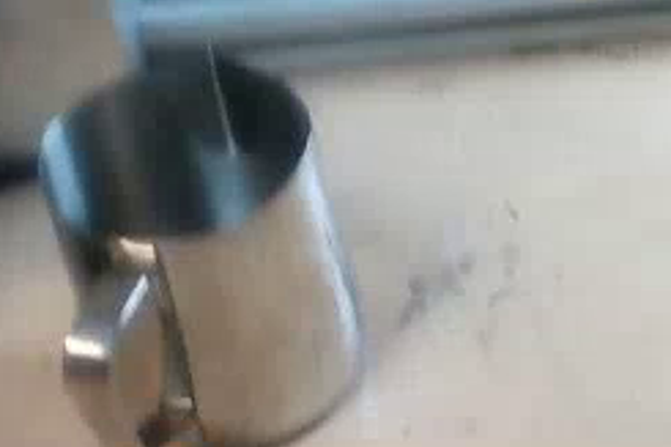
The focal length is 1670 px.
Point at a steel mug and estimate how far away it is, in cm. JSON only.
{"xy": [176, 179], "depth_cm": 48.3}
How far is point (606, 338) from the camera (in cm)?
51.0
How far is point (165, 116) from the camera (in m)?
0.476
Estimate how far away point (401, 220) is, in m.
0.549
